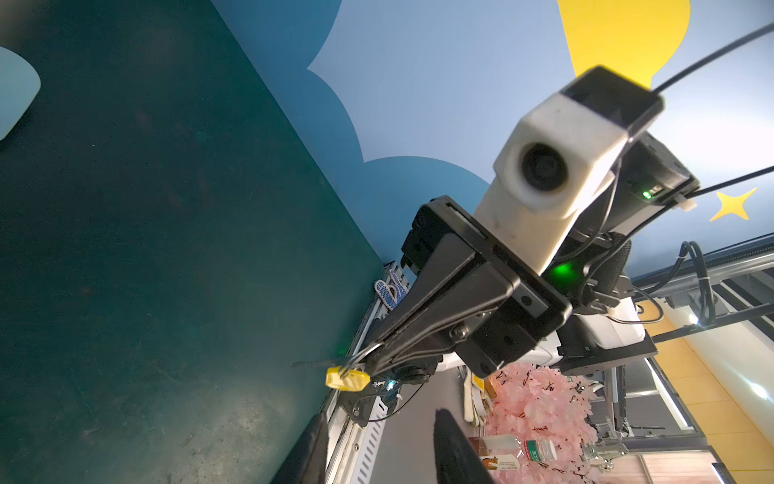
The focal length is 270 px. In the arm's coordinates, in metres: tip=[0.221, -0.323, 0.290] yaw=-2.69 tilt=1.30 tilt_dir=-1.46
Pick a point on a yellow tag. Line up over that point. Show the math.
Yellow tag: pixel (356, 380)
Spot straight below the gripper: (124, 475)
Offset right in the picture ≈ 0.022 m
Offset up in the picture ≈ 0.027 m
Picture right, in the arm's axes = (cos(yaw), sin(yaw)) = (cos(-2.69), sin(-2.69)) = (-0.900, -0.436)
Picture up, in the arm's axes = (-sin(yaw), cos(yaw)) = (0.436, -0.900)
Move = offset right · picture right + offset up · picture up = 0.022 · (-0.900, -0.436) + 0.027 · (0.436, -0.900) = (-0.008, -0.034) m
New position = tip + move = (0.221, -0.323) + (-0.008, -0.034) = (0.213, -0.357) m
Length of the move = √((-0.008)² + (-0.034)²) = 0.035 m
Lined up before moving (within 0.02 m)? 0.035 ≥ 0.02, so no
